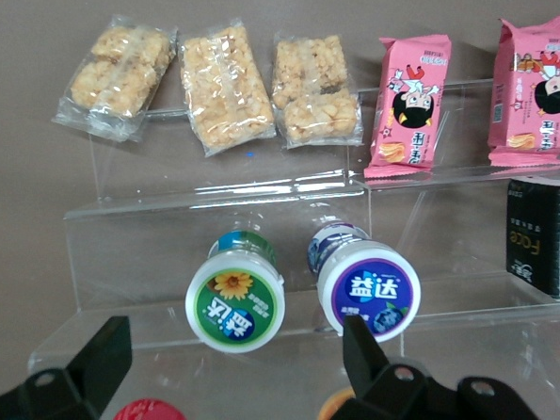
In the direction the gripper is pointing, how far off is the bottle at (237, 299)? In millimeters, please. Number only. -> 41
